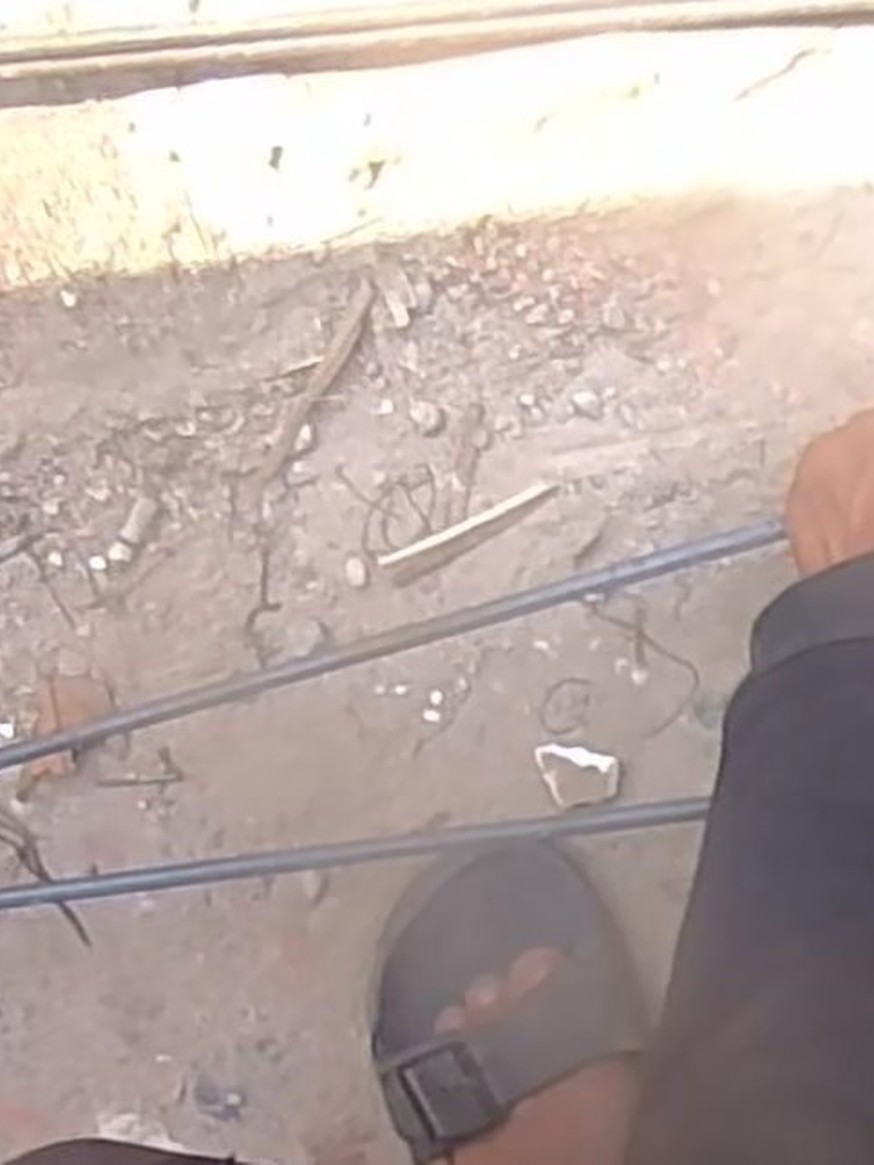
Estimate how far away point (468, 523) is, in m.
0.570
